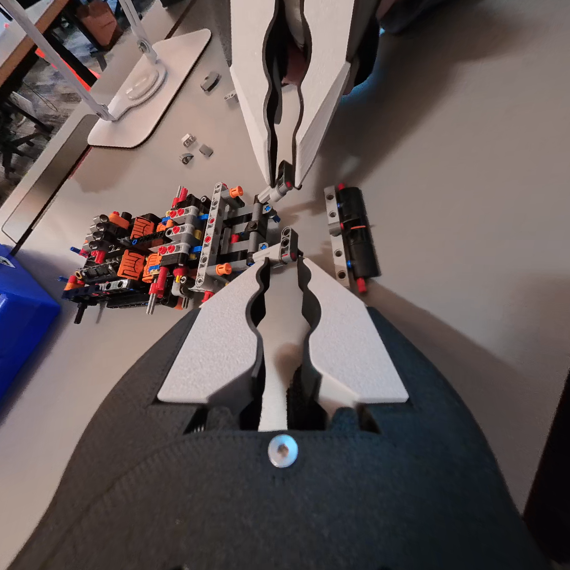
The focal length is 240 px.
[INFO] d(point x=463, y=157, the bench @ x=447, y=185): 2.3 cm
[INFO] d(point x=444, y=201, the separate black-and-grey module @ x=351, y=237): 6.3 cm
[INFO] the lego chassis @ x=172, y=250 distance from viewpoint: 17.1 cm
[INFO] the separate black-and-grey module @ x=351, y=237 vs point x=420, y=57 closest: the separate black-and-grey module @ x=351, y=237
